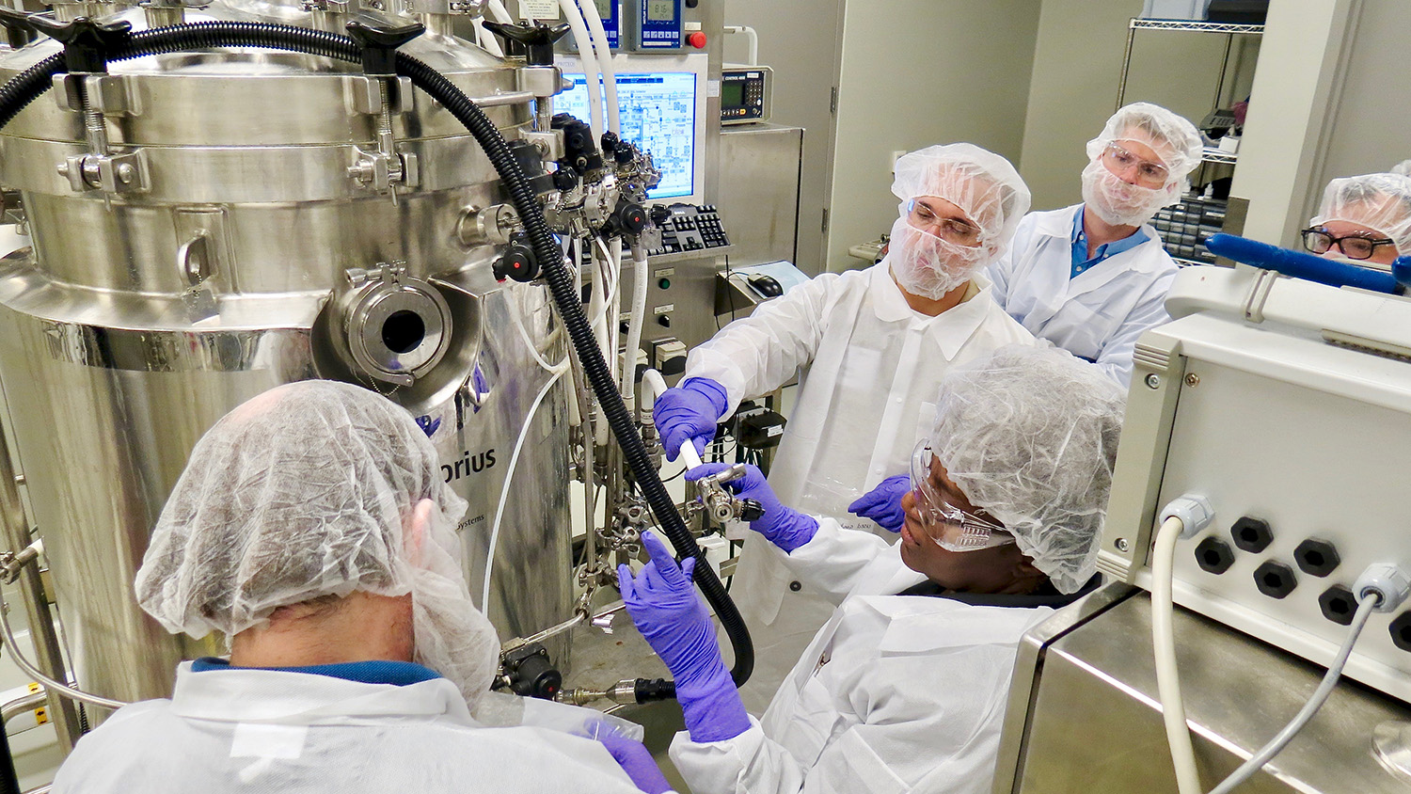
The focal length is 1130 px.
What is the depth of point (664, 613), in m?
1.168
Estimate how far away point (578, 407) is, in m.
1.395
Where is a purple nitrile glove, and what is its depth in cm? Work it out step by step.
Pixel: (683, 642)
Edge pixels: (642, 533), (727, 738)
Span in pixels = √((727 − 642)² + (738 − 533)²) = 222 px
Actual span ≈ 22.9 cm
Distance from the camera = focal length × actual span / span in pixels = 1130 × 22.9 / 222 = 116.6 cm
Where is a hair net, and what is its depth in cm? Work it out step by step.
Pixel: (316, 525)
Edge pixels: (175, 488), (460, 567)
Span in pixels = √((460 − 175)² + (567 − 488)²) = 296 px
Actual span ≈ 22.7 cm
Distance from the camera = focal length × actual span / span in pixels = 1130 × 22.7 / 296 = 86.7 cm
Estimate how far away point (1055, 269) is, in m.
2.160
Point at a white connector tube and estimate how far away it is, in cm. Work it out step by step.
Pixel: (634, 319)
Edge pixels: (589, 3), (628, 404)
Span in pixels = √((628 − 589)² + (404 − 3)²) = 403 px
Actual span ≈ 49.4 cm
Distance from the camera = focal length × actual span / span in pixels = 1130 × 49.4 / 403 = 138.5 cm
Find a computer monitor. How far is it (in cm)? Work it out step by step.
Pixel: (655, 116)
Edge pixels: (575, 58), (705, 195)
Span in pixels = √((705 − 575)² + (195 − 58)²) = 189 px
Actual span ≈ 40.2 cm
Distance from the camera = focal length × actual span / span in pixels = 1130 × 40.2 / 189 = 240.3 cm
